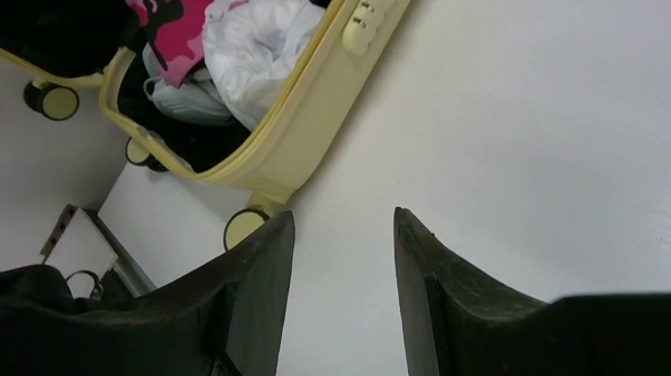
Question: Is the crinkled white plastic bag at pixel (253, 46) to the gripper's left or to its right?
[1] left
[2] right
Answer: [1] left

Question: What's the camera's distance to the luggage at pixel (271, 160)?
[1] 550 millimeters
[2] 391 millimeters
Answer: [2] 391 millimeters

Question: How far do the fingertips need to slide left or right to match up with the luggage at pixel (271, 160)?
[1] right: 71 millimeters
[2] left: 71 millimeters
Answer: [2] left: 71 millimeters

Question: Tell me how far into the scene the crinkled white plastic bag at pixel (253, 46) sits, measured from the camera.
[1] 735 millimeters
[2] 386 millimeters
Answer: [2] 386 millimeters

